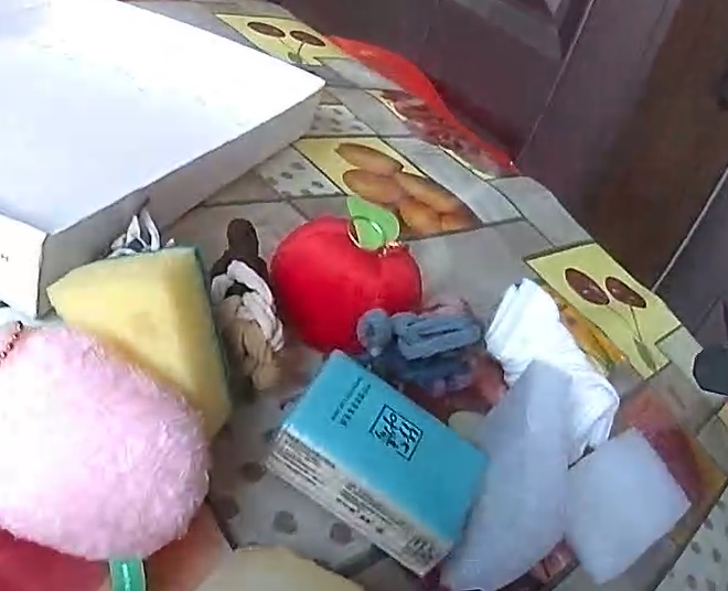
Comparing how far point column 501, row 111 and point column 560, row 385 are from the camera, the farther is point column 501, row 111.
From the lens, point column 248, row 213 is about 14.9 inches away.
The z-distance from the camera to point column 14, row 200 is 11.7 inches.
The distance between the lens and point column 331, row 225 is 12.0 inches.
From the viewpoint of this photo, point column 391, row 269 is 11.8 inches away.
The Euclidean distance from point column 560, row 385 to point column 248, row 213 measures 7.8 inches.
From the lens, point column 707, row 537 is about 13.2 inches away.
